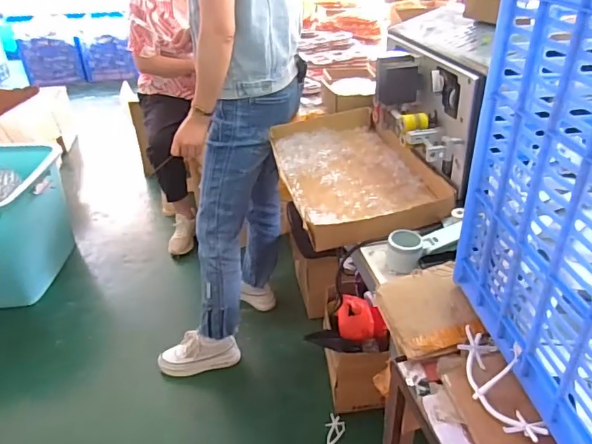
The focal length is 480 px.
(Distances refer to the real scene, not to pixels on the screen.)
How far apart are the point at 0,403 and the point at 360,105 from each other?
4.255 feet

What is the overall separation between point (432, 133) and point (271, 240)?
799mm

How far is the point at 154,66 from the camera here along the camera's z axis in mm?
1881

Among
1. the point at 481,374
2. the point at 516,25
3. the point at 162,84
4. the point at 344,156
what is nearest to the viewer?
the point at 516,25

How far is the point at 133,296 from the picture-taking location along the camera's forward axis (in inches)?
68.70

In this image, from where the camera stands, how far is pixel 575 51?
405 millimetres

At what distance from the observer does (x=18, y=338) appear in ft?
5.33

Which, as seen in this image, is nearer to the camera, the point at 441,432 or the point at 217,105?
the point at 441,432

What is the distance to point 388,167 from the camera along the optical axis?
3.445 ft

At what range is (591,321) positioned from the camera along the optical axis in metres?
0.42

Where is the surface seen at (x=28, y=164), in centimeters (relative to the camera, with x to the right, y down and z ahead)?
(-95.8, -21.1, 185.4)

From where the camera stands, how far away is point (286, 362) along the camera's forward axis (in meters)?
1.49

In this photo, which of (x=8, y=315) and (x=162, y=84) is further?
(x=162, y=84)

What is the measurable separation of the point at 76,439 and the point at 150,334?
0.35 meters

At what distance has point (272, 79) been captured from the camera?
1201 millimetres

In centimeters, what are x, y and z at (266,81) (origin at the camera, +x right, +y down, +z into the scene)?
(-6.7, -34.7, 118.8)

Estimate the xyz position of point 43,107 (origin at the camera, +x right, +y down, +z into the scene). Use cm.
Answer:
(-113.3, -52.6, 230.9)

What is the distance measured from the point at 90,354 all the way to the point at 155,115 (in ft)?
2.87

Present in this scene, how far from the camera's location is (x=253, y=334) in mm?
1589

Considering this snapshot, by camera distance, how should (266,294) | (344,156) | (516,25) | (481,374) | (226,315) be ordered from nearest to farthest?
(516,25) < (481,374) < (344,156) < (226,315) < (266,294)

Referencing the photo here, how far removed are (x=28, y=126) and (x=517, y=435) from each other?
2.26 metres

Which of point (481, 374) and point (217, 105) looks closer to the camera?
point (481, 374)

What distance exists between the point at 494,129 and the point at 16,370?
153.7 cm
